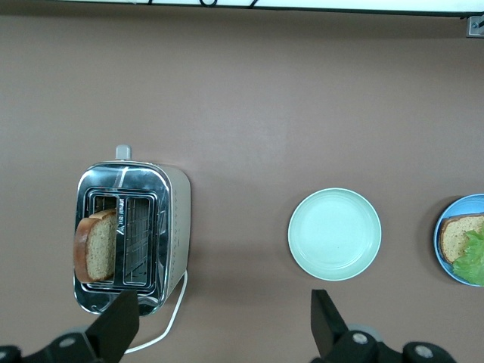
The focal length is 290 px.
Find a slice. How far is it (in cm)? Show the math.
Position in the image: (94, 238)
Edges: (93, 282), (95, 213)
Size in pixels = √((95 − 93)² + (282 − 213)²) = 69 px
Real size ≈ 10.3 cm
Distance from the camera = focal length × real size / size in pixels = 290 × 10.3 / 69 = 43.3 cm
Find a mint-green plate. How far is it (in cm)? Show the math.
Position in the image: (335, 227)
Edges: (288, 234), (380, 234)
Size in pixels = 380 − 288 = 92 px
Real size ≈ 19.7 cm
Distance from the camera = focal length × real size / size in pixels = 290 × 19.7 / 92 = 62.1 cm
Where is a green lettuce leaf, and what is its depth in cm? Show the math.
Position in the image: (470, 265)
Edges: (468, 231), (468, 281)
Size in pixels = 281 − 231 = 50 px
Real size ≈ 10.6 cm
Distance from the camera = focal length × real size / size in pixels = 290 × 10.6 / 50 = 61.5 cm
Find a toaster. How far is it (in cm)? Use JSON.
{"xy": [148, 193], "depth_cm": 45.8}
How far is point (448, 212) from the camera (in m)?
0.623
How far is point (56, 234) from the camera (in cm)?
64.5
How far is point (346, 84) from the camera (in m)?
0.633
